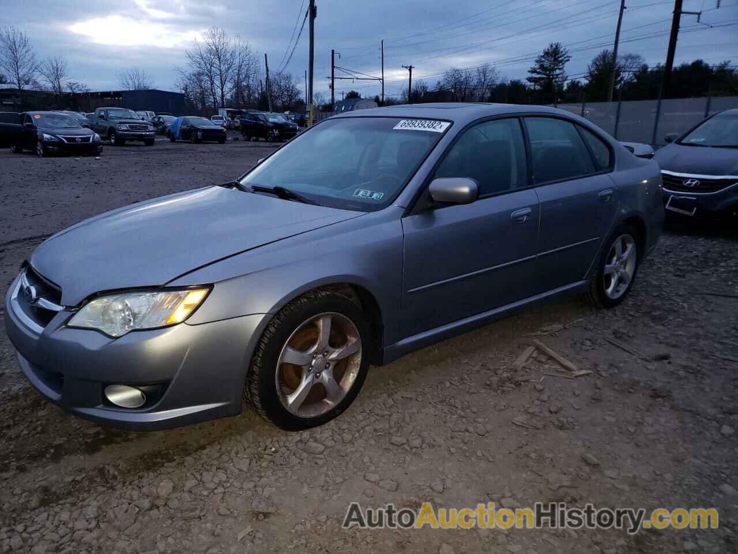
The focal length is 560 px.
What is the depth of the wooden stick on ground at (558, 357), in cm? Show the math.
Edges: (531, 340), (577, 371)
Actual size ~ 36.6 cm
Size in the image = sqrt((577 - 531)**2 + (371 - 340)**2) = 55 px
Distance from the camera = focal length * actual size / size in the image = 560 * 36.6 / 55 = 372.7 cm
